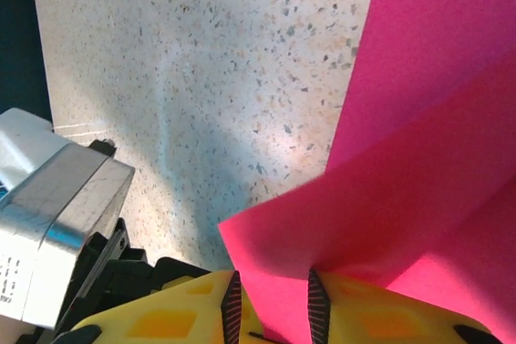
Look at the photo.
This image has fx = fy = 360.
Question: How far laterally do the gripper fingers have to travel to be aligned with the paper at pixel [451, 109]?
Answer: Right by 3.6 centimetres.

Question: Please tell me how far I should go up or down in the end effector's frame to center on the paper at pixel [451, 109].
Answer: Up by 4.8 centimetres.

